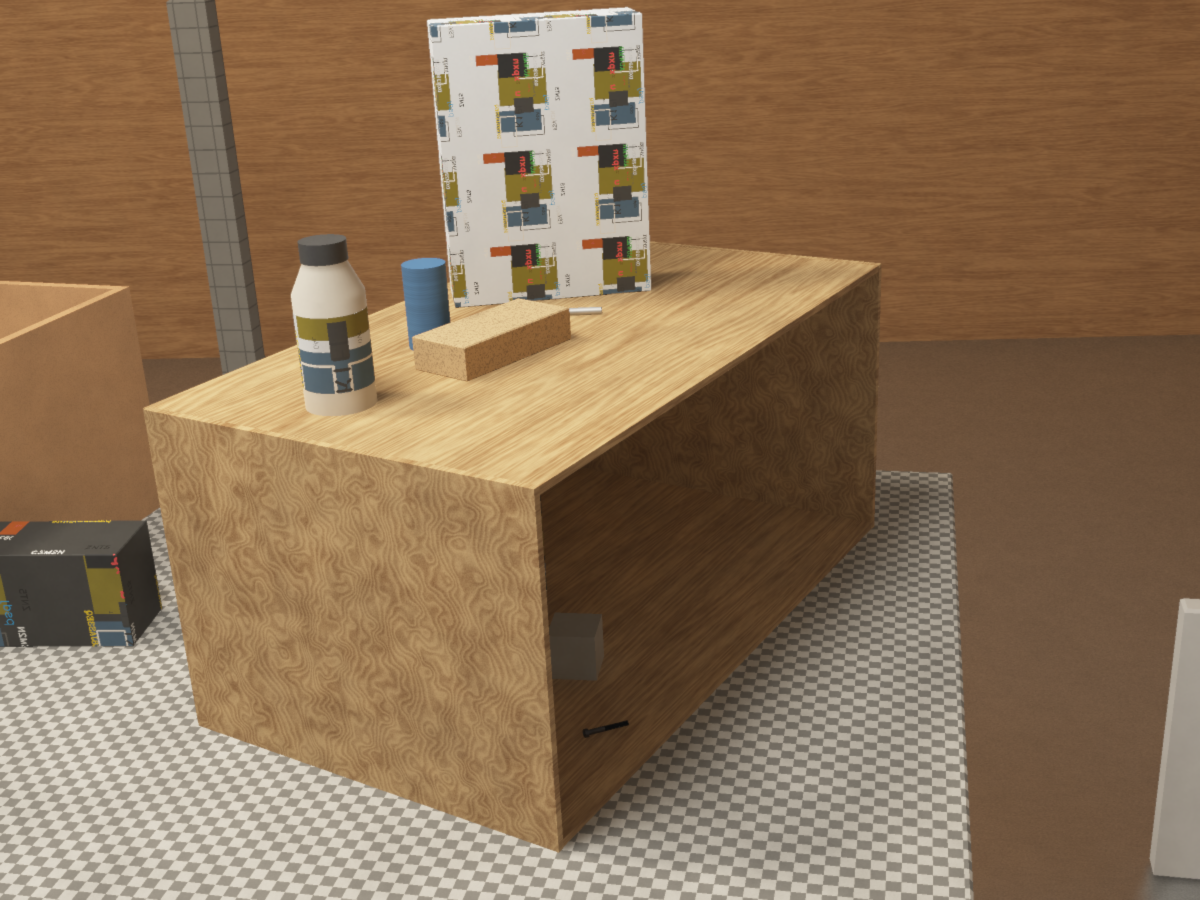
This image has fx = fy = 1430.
1. For point x=644, y=485 and the bolt at x=604, y=728, whose distance to the camera is larger?
A: the bolt at x=604, y=728
B: point x=644, y=485
B
2. For the box at x=542, y=154 and point x=702, y=532, whose distance to the camera is larger?
A: point x=702, y=532
B: the box at x=542, y=154
A
3. For the cube at x=576, y=646 and point x=919, y=830, whose distance to the camera is larger?
A: the cube at x=576, y=646
B: point x=919, y=830
A
4. Is point x=140, y=483 nearer to the point the photo was taken from than the cylinder at x=425, y=295?
A: No
B: Yes
A
5. distance from camera to point x=721, y=641?
A: 538 mm
B: 1093 mm
B
